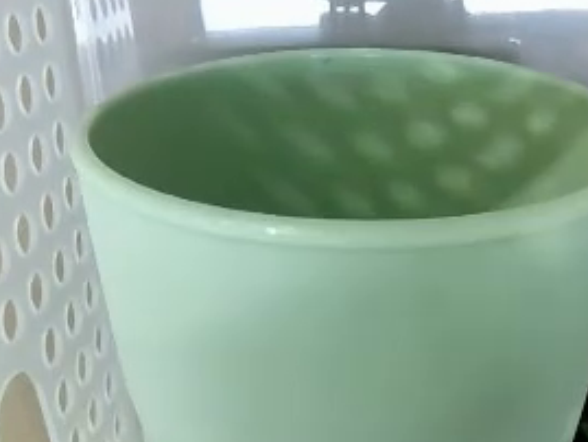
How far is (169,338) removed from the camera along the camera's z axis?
9.8 cm

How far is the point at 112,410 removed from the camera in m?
0.184

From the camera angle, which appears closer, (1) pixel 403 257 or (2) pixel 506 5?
(1) pixel 403 257

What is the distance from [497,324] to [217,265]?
34 mm

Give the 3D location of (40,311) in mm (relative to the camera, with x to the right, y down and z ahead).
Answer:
(-51, 18, 151)

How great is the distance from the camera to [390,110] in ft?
0.440

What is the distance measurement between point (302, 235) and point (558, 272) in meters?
0.032

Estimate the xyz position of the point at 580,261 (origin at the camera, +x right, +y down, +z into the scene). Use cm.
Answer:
(3.5, 0.5, 9.3)

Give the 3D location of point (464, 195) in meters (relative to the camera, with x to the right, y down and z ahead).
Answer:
(0.029, -0.004, 0.134)

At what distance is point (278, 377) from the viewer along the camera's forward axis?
93 millimetres

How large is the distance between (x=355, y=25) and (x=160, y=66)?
4.3cm

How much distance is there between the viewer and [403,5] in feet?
0.531

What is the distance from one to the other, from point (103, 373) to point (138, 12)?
0.083 m

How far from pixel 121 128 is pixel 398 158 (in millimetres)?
48

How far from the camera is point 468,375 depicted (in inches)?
3.70

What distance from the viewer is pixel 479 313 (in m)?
0.089

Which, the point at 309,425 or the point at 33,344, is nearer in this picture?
the point at 309,425

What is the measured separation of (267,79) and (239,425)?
6.0cm

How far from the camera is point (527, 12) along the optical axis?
0.161m

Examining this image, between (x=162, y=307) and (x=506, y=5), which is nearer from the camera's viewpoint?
(x=162, y=307)

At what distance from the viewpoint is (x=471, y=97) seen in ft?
0.420
